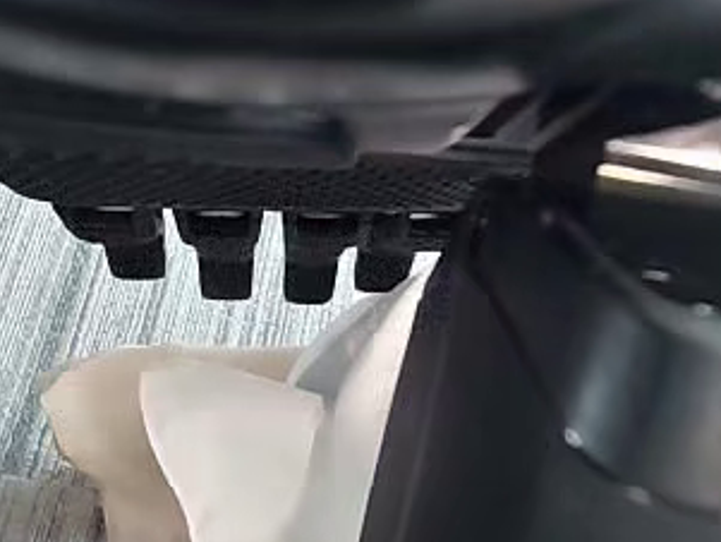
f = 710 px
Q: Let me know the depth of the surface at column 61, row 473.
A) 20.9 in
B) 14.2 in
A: A
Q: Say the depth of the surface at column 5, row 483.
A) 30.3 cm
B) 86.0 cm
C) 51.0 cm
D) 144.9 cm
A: C
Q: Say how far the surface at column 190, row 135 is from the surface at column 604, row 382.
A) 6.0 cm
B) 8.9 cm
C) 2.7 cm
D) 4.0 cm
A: D
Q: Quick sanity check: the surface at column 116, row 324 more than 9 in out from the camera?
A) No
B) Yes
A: B
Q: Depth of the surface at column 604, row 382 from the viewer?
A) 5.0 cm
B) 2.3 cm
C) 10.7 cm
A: A
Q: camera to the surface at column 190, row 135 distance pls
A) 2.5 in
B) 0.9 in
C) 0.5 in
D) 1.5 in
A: A
